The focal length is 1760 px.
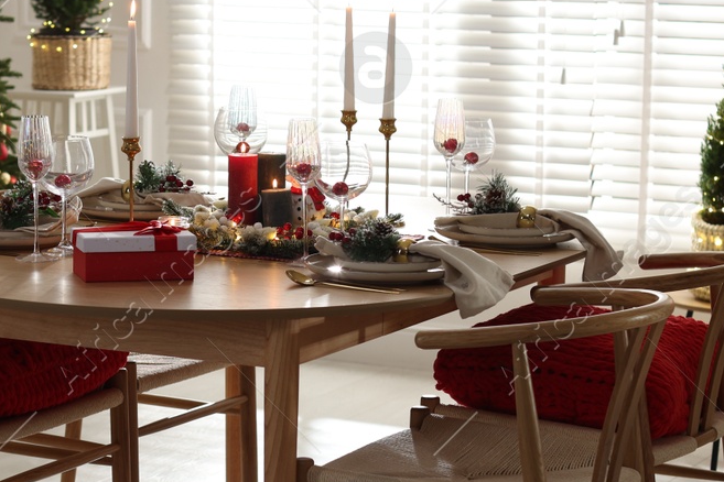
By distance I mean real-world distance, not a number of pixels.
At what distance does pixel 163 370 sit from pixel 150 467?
2.97 feet

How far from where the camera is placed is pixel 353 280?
2.88m

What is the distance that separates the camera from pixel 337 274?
2.90 metres

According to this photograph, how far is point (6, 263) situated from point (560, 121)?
2841mm

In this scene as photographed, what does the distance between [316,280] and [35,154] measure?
559 mm

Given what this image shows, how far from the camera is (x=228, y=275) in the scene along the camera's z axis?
2.96 metres

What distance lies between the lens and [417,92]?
5659mm

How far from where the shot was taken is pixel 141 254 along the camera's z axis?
2.85 m

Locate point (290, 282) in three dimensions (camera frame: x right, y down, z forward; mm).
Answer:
(-117, 68, 2898)

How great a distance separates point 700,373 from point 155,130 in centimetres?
320

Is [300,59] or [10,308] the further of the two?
[300,59]

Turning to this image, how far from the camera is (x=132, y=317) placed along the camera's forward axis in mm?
2692

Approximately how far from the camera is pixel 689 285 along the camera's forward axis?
3204mm

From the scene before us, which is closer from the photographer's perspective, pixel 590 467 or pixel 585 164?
pixel 590 467

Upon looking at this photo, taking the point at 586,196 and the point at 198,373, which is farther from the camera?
the point at 586,196

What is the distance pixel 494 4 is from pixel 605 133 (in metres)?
0.53

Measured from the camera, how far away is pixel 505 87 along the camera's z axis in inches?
220

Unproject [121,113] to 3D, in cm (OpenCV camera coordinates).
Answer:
(-83, -44, 606)

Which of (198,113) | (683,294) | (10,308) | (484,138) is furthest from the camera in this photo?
(198,113)

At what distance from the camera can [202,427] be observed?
4911 millimetres

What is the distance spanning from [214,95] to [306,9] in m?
0.44

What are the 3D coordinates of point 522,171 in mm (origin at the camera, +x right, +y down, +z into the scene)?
(496, -217, 5595)

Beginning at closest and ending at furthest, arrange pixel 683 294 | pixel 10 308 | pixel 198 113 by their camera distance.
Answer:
pixel 10 308 < pixel 683 294 < pixel 198 113
